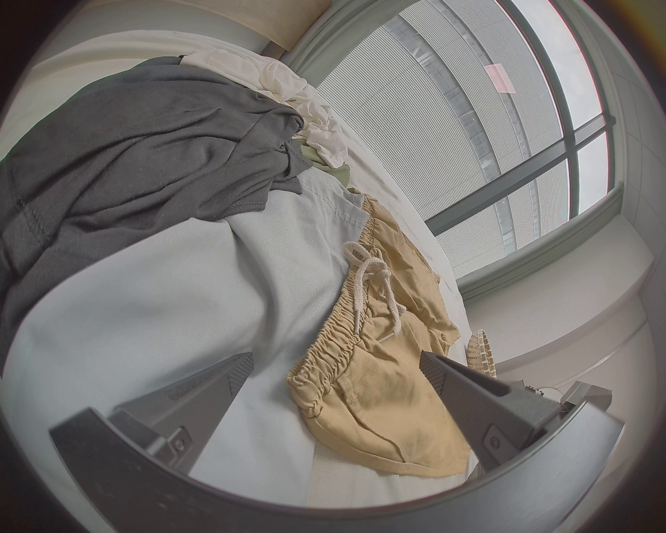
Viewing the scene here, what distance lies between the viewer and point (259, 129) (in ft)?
0.459

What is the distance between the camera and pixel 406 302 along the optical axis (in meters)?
0.245

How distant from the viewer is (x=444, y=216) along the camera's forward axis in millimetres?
1305

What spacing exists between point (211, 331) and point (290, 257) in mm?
66

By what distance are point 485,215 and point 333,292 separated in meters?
1.652

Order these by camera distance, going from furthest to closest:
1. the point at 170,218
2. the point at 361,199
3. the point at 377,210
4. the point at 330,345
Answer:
1. the point at 377,210
2. the point at 361,199
3. the point at 330,345
4. the point at 170,218

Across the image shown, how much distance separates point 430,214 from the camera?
4.490ft

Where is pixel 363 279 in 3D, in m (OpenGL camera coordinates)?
(0.031, -0.013, -0.179)

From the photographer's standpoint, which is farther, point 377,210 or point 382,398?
point 377,210

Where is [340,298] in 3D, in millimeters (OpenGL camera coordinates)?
(7, -27, -149)

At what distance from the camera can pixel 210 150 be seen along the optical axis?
88 mm

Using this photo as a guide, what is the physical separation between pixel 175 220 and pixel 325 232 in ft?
0.427

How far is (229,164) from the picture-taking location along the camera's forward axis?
0.316 feet

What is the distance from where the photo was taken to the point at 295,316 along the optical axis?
4.01 inches

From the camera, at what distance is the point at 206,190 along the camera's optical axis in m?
0.078

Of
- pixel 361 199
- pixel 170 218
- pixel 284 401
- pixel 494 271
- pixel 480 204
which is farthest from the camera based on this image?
pixel 494 271

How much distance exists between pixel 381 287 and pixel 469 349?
2.017 ft

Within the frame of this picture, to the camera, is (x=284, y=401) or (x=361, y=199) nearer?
(x=284, y=401)

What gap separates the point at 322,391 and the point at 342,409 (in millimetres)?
23

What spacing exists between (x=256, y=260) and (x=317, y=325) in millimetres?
62

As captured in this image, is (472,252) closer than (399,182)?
No

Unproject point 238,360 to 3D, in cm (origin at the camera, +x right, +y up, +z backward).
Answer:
(-4.3, -4.4, -7.1)

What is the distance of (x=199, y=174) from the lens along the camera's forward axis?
0.252 ft
